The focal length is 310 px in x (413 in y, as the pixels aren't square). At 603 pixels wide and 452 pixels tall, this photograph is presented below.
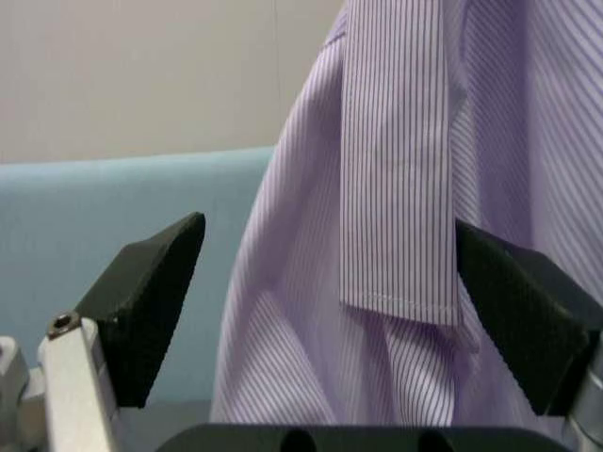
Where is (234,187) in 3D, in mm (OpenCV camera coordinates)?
(-127, -59, 604)

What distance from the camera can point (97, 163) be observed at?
611 mm

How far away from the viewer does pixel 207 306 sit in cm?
61.3

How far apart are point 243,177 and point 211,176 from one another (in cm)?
6.3

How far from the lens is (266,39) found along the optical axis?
27.34 inches

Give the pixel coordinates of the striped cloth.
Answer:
[396, 189]

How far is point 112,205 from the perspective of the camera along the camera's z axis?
0.59 metres

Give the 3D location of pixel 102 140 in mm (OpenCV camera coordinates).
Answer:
(-449, -149, 695)

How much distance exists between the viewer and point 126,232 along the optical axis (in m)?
0.59

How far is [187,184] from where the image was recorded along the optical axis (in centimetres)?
59.8

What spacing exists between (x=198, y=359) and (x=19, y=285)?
0.36m

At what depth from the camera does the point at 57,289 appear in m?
0.59

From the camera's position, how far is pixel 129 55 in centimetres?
67.6

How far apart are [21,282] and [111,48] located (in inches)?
15.97

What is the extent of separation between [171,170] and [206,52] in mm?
234
